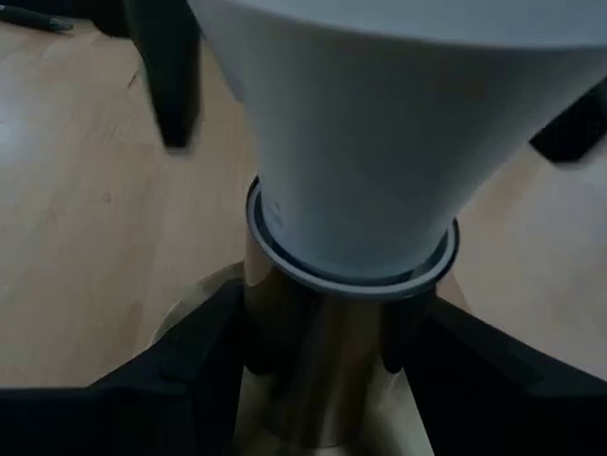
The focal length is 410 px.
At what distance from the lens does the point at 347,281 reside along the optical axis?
0.07m

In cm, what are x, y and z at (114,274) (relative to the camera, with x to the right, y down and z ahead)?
(-6.9, 1.7, 14.5)

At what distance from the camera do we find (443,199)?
0.189 ft

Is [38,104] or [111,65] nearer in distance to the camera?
[38,104]

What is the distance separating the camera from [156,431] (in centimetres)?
4.6

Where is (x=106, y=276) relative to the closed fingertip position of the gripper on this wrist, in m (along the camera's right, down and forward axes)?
(-0.076, -0.003, 0.034)

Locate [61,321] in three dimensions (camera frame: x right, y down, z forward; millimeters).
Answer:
(-79, 30, 128)

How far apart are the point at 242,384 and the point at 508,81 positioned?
0.09 m

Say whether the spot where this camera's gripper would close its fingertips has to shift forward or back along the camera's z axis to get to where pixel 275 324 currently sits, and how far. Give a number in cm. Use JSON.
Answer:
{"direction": "back", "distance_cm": 3.2}

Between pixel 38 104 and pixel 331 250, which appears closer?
pixel 331 250

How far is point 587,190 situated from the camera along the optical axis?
25.1cm

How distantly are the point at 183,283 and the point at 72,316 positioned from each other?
1.48 inches

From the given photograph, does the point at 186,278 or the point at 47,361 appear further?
the point at 186,278

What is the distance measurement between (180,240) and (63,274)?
0.04 m

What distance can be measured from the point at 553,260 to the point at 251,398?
0.540ft

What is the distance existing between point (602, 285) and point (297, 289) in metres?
0.18

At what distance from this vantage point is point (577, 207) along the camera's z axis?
0.24 metres

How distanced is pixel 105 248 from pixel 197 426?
0.367ft

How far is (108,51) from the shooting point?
0.901ft

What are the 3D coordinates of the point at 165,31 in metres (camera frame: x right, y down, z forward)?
(-0.021, -0.030, 0.061)

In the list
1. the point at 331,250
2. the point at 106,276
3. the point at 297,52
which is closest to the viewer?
the point at 297,52

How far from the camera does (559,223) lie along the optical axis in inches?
8.66

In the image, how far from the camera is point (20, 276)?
0.14m

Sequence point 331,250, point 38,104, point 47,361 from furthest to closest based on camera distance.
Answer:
point 38,104
point 47,361
point 331,250

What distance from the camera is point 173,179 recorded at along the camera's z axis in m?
0.19

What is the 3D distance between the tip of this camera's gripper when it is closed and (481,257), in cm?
10.9

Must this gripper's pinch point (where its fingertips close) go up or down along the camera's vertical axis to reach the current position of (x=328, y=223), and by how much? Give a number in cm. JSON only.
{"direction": "up", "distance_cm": 2.1}
